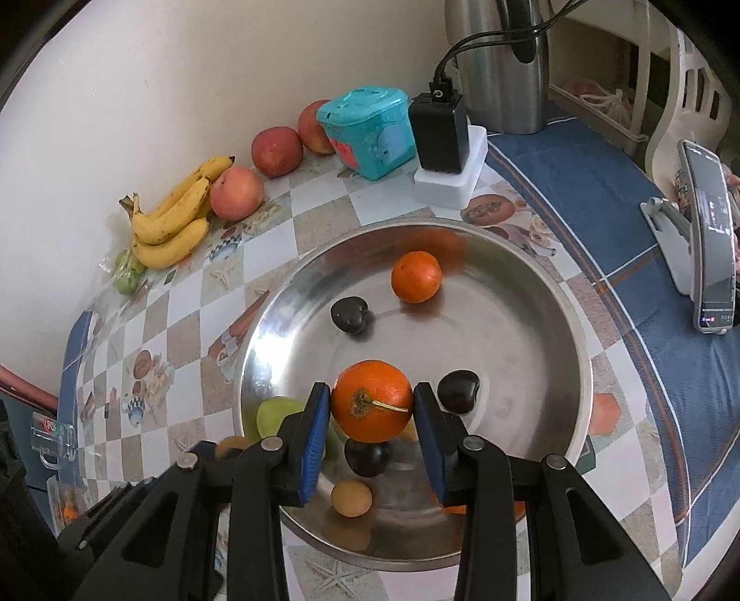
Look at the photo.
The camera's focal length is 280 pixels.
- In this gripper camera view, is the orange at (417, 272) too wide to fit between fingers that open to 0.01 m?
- Yes.
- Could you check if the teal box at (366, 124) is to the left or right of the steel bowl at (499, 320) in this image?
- Left.
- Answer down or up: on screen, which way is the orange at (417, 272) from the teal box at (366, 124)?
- Down.
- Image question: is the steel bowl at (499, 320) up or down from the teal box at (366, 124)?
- Down.
